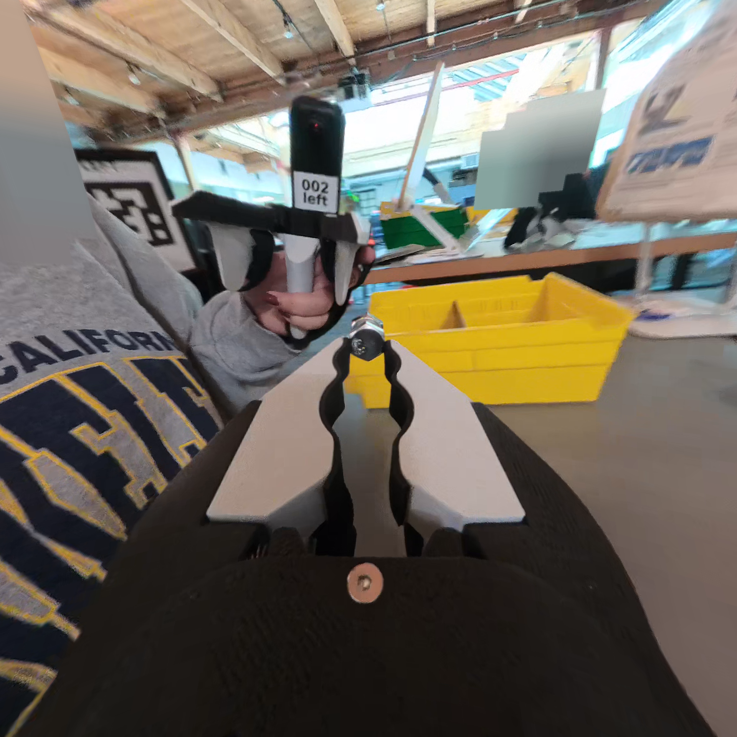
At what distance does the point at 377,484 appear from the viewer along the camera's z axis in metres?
0.283

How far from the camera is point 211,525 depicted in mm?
62

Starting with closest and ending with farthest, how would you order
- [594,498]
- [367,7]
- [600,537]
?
[600,537], [594,498], [367,7]

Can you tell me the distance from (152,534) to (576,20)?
7139 mm

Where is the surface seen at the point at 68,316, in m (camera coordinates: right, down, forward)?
(-0.211, -0.037, 0.218)

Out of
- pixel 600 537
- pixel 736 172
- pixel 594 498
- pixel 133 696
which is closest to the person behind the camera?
pixel 133 696

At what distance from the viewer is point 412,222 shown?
1.051 metres

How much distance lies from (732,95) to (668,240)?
0.230 meters

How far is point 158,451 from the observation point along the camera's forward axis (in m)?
0.227

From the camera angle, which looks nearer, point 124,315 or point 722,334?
point 124,315

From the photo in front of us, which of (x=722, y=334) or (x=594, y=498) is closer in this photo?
(x=594, y=498)

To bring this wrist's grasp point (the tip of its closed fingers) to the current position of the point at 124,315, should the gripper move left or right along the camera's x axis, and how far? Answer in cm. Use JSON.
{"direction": "left", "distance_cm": 20.0}

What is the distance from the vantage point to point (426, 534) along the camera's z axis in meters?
0.074

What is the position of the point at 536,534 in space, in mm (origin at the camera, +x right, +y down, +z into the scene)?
(33, 33, 60)

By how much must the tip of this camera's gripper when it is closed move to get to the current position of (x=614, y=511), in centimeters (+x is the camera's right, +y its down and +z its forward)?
(18.4, 12.0, 7.7)

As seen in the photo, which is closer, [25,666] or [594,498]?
[25,666]

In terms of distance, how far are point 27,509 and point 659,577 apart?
1.189 feet

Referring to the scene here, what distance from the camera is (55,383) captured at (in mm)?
194

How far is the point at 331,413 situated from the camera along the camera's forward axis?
0.330 ft

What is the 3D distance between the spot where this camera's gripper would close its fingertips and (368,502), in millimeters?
172

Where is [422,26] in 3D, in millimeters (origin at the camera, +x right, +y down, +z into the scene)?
(801, -5039, 4558)

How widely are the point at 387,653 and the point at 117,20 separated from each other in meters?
5.964

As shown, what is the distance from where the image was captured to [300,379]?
0.106 metres

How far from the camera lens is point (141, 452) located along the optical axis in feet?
0.710

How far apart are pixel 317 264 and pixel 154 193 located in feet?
2.726

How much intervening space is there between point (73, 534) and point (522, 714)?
0.237 m

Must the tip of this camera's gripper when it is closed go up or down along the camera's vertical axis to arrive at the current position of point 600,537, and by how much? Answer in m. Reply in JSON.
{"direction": "down", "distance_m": 0.046}
